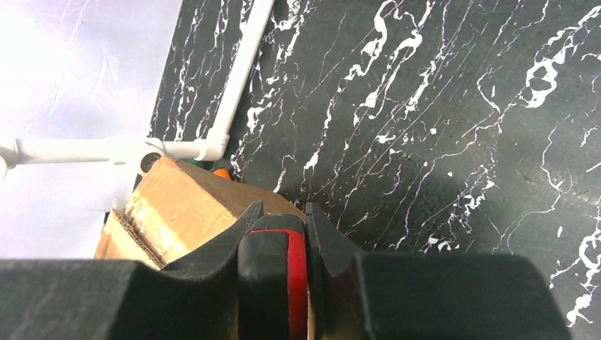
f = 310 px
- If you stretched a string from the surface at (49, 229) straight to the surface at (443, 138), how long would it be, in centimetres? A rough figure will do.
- Approximately 77 cm
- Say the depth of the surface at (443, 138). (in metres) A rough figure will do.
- Approximately 0.32 m
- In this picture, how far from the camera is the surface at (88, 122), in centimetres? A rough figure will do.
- Approximately 59 cm
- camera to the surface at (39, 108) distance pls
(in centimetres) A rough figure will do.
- Approximately 52 cm
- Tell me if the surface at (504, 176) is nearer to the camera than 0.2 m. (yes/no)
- No
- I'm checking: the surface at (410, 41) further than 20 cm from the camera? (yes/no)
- Yes
